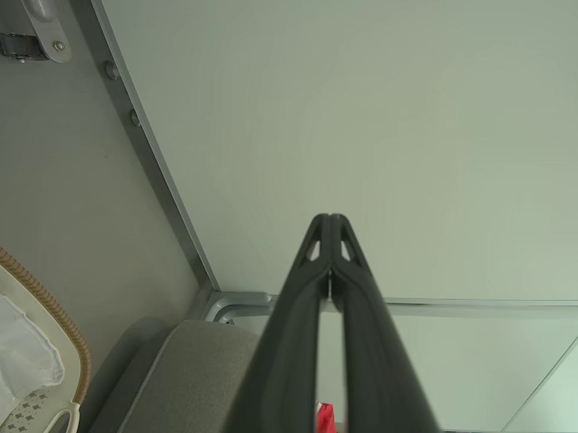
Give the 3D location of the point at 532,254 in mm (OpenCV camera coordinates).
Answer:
(595, 93, 654)

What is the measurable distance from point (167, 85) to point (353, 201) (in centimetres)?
44.8

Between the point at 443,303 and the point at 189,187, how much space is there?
30.42 inches

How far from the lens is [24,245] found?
0.489m

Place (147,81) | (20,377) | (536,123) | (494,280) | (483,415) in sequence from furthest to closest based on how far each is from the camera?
(483,415), (494,280), (147,81), (536,123), (20,377)

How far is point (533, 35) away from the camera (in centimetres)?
39.8

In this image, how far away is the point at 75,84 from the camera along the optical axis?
0.563 metres

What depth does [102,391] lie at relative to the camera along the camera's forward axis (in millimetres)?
628

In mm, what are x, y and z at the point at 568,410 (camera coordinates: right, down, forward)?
(1197, 846, 1113)

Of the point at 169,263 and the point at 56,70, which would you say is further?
the point at 169,263

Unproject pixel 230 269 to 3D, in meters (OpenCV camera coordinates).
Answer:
(-0.167, 0.155, 0.898)

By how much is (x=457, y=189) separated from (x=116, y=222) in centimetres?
73.2

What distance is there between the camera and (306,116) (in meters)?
0.565

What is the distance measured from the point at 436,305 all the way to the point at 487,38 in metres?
0.709

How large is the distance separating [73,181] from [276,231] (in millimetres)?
425

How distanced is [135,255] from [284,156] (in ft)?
1.370

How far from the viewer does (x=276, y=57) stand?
1.674 ft

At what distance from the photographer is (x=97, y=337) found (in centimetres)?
62.2

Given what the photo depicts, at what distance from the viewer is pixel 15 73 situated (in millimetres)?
462

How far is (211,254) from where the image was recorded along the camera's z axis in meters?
0.870

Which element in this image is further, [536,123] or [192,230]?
[192,230]

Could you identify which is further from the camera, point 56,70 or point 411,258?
point 411,258

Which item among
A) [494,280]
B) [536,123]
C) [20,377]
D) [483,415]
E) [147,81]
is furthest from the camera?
[483,415]
